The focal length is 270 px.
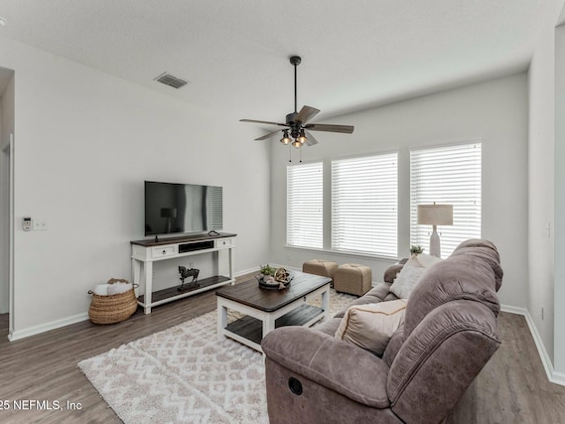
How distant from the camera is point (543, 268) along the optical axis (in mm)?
2415

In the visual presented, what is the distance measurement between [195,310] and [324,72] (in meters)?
3.41

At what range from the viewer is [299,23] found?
243 cm

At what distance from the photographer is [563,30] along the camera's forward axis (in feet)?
6.61

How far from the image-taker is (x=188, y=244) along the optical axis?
12.8 feet

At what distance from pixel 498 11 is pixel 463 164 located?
1849 mm

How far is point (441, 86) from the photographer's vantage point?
3615 millimetres

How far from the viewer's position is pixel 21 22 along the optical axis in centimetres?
254

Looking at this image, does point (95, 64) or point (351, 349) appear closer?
point (351, 349)

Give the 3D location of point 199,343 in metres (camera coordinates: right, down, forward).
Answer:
(-0.81, 1.28, 2.65)

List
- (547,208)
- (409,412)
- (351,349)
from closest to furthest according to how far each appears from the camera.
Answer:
(409,412)
(351,349)
(547,208)

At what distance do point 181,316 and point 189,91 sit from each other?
3069 millimetres

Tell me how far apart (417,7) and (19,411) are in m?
4.20

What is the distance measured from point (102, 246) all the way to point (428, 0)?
428 centimetres

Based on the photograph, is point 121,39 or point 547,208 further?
point 121,39

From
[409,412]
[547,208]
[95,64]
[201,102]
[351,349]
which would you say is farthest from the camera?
[201,102]

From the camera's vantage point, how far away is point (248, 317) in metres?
3.01

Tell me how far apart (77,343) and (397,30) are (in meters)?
4.34

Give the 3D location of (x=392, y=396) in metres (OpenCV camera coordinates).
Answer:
(0.45, 0.75, 1.08)

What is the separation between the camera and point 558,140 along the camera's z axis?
2015mm

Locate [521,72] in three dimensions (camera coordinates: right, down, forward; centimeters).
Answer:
(295, -171, 322)

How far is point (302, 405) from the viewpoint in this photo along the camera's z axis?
4.37ft

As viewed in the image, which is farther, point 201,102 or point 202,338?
point 201,102
